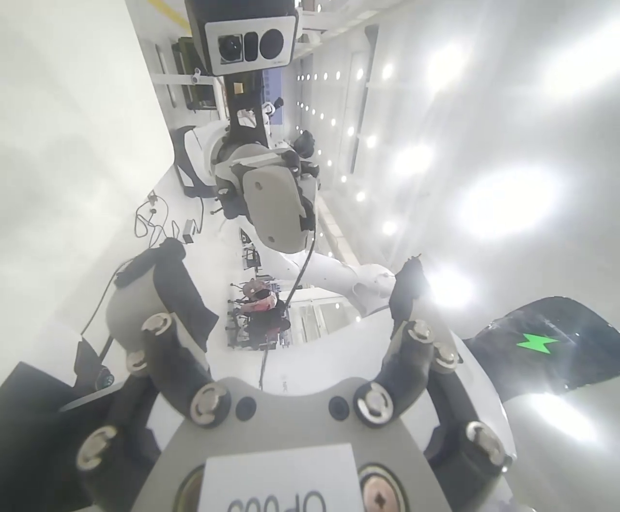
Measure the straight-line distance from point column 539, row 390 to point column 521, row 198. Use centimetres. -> 349.1 centimetres
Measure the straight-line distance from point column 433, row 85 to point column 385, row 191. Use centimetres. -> 186.5 centimetres
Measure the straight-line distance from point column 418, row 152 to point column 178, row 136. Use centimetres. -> 392.6 centimetres
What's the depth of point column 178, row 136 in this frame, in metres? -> 2.069 metres
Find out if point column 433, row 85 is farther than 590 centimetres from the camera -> no
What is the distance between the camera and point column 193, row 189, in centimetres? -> 240.0 centimetres
